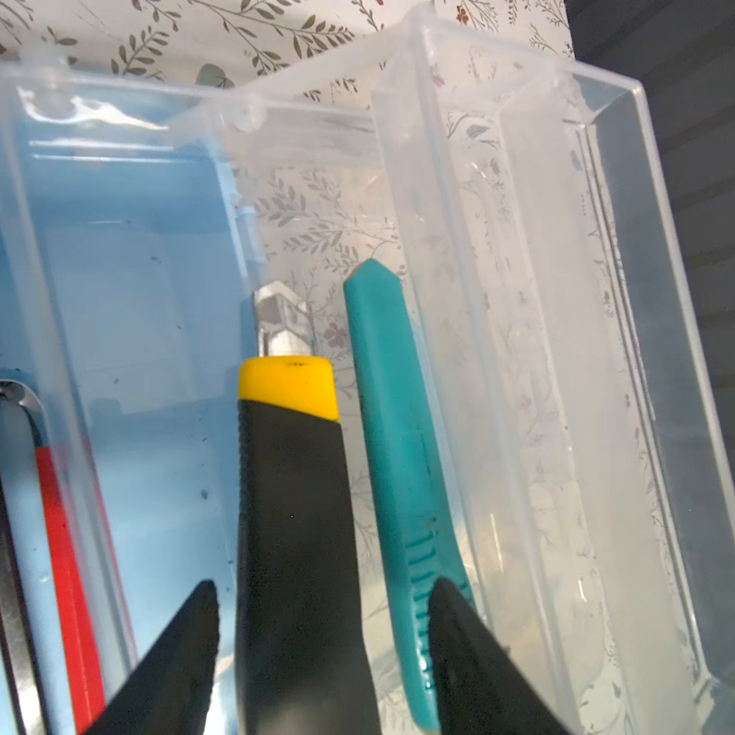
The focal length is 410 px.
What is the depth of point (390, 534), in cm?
13.1
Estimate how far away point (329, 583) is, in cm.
11.3
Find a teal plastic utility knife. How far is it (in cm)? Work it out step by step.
Location: (417, 537)
Endpoints: (374, 499), (445, 487)
Span in pixels = √((445 - 374)² + (499 - 487)²) = 72 px
Actual span ≈ 2.4 cm
Distance from the camera = focal length · actual span / span in pixels = 410 · 2.4 / 72 = 13.7 cm
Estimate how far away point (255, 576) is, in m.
0.105
